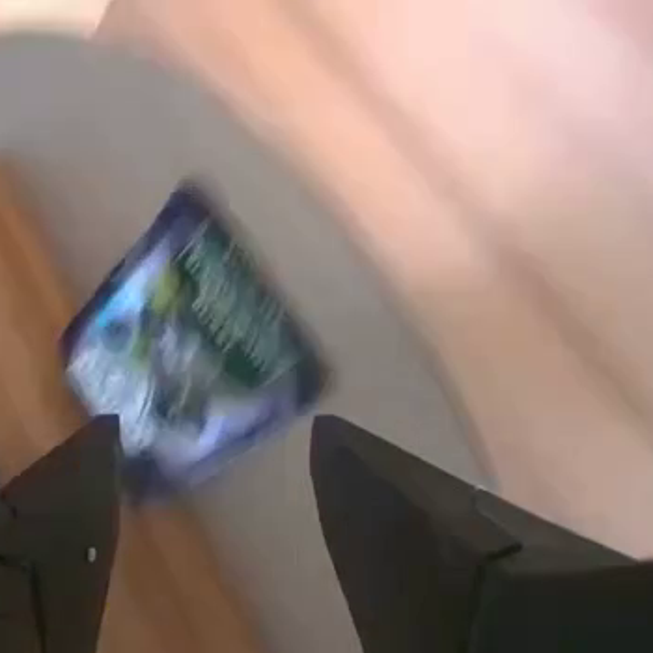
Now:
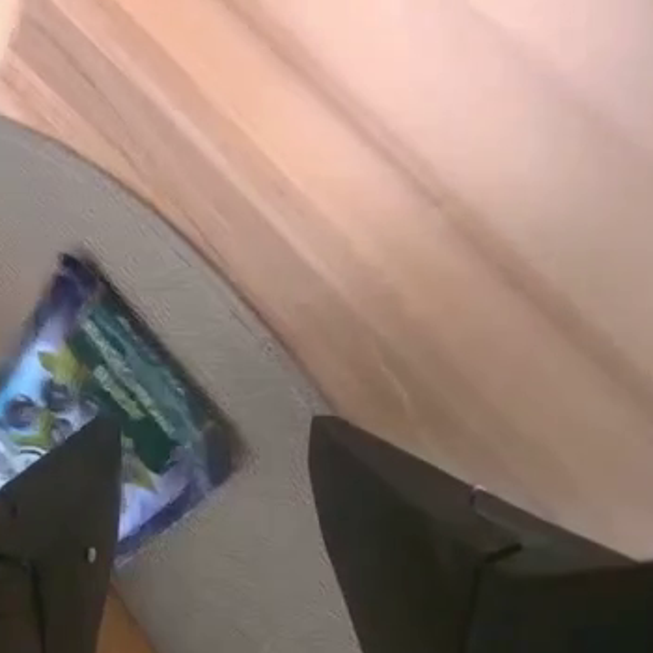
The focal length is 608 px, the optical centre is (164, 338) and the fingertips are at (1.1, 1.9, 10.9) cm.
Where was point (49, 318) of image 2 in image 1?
[154, 247]
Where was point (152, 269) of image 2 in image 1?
[263, 208]
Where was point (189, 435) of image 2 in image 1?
[276, 365]
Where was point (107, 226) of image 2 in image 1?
[225, 162]
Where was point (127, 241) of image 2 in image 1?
[244, 178]
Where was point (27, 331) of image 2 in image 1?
[133, 256]
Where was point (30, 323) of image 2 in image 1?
[137, 249]
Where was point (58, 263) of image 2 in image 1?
[171, 194]
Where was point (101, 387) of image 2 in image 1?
[195, 316]
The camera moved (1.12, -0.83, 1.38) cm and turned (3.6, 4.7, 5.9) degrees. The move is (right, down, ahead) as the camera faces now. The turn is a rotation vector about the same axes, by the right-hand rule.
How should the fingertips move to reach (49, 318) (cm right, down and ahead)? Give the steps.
In image 1: (154, 247)
Lens distortion: small
Corrected for the turn = (154, 247) rotated by (-3.6, -4.7, -5.9) degrees = (97, 289)
Parallax in x = 97 − 49 = 48 px
Pixels from centre = 97 − 164 = -67 px
Depth = (focal length × move right − pixels from centre × move ahead) / parallax = (608 × 1.12 − (-67) × 1.38) / 48 = (680.96 − (-92.46)) / 48 = 773.42 / 48 = 16.1 cm
Right of the camera = (x − centre x) × depth / focal length = (49 − 164) × 16.1 / 608 = -3.0 cm
Down from the camera = (y − centre y) × depth / focal length = (318 − 338) × 16.1 / 608 = -0.5 cm
Offset = (right, down, depth) − fingertips = (-3.0, -0.5, 16.1) − (1.1, 1.9, 10.9) = (-4.1, -2.4, 5.2) cm
If I closed now, would that point be between the fingertips? no
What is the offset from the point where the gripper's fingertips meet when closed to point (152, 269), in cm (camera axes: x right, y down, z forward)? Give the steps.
In image 1: (263, 208)
Lens distortion: small
Corrected for the turn = (263, 208) rotated by (-3.6, -4.7, -5.9) degrees = (200, 242)
Parallax in x = 200 − 152 = 48 px
Pixels from centre = 200 − 164 = 36 px
Depth = (focal length × move right − pixels from centre × move ahead) / parallax = (608 × 1.12 − 36 × 1.38) / 48 = (680.96 − 49.68) / 48 = 631.28 / 48 = 13.2 cm
Right of the camera = (x − centre x) × depth / focal length = (152 − 164) × 13.2 / 608 = -0.3 cm
Down from the camera = (y − centre y) × depth / focal length = (269 − 338) × 13.2 / 608 = -1.5 cm
Offset = (right, down, depth) − fingertips = (-0.3, -1.5, 13.2) − (1.1, 1.9, 10.9) = (-1.4, -3.4, 2.3) cm
If I closed now, would that point be between the fingertips? no
